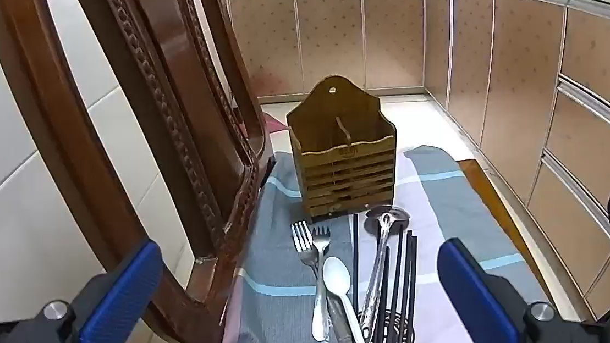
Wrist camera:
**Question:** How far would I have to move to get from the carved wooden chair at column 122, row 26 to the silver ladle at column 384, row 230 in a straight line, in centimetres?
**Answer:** roughly 41.3 cm

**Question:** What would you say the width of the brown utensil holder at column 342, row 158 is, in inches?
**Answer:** roughly 5.9 in

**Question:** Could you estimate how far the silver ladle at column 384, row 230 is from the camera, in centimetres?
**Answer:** roughly 46.3 cm

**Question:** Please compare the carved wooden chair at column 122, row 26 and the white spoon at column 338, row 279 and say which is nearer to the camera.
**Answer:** the carved wooden chair

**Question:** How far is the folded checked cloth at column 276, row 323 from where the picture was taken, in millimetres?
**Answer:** roughly 359 mm

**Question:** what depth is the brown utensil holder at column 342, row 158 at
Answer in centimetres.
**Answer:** roughly 47.2 cm

